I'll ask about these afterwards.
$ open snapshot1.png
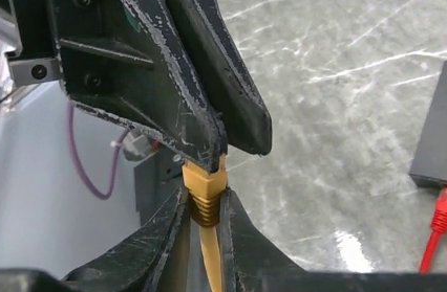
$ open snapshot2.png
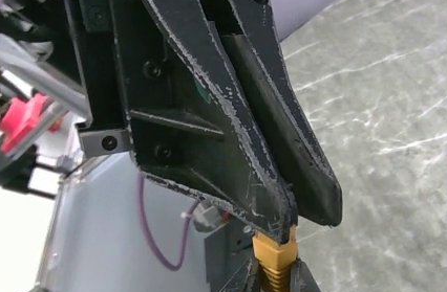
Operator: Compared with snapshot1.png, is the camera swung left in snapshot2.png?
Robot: yes
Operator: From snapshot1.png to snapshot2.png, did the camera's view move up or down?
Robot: up
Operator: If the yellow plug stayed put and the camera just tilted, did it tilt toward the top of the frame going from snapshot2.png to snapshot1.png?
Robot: no
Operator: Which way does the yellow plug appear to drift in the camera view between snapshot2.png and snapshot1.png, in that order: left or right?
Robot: left
